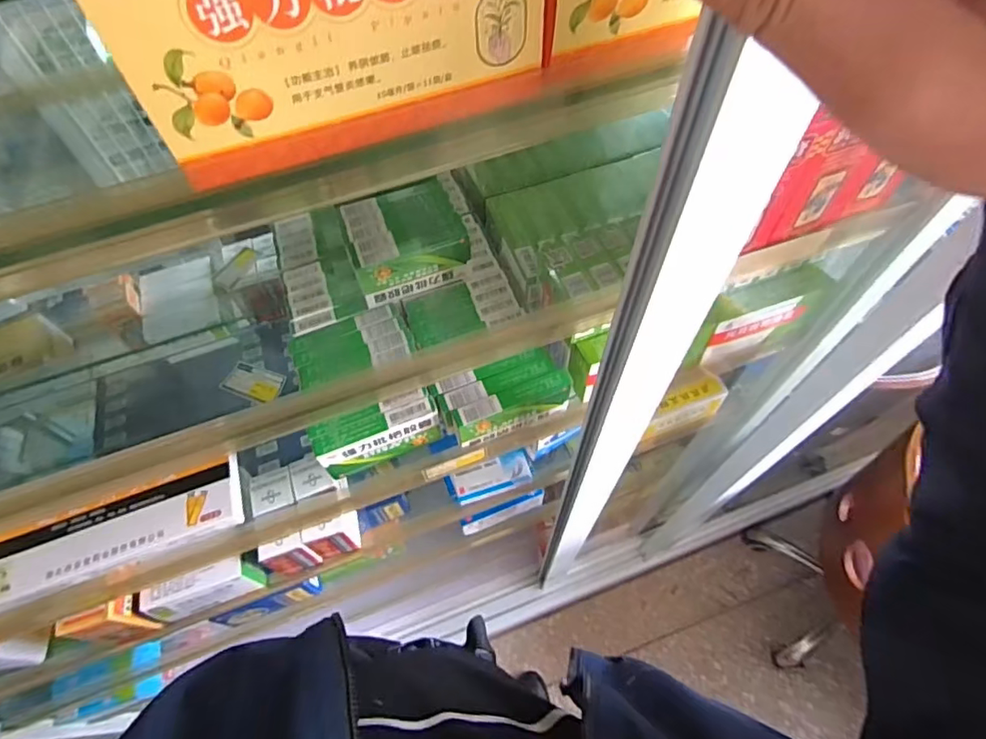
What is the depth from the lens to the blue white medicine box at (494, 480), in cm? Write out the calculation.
Edges: (449, 494), (530, 463)
Physical span across the line of sight ≈ 12.0 cm
Span in the image = √((530 - 449)² + (494 - 463)²) = 87 px
Focal length ≈ 530 px
Distance from the camera = focal length × physical span / span in the image = 530 × 12.0 / 87 = 73.1 cm
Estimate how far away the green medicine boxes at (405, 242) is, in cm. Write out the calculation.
Edges: (348, 244), (466, 208)
Physical span across the line of sight ≈ 13.8 cm
Span in the image = √((466 - 348)² + (244 - 208)²) = 123 px
Distance from the camera = focal length × physical span / span in the image = 530 × 13.8 / 123 = 59.5 cm
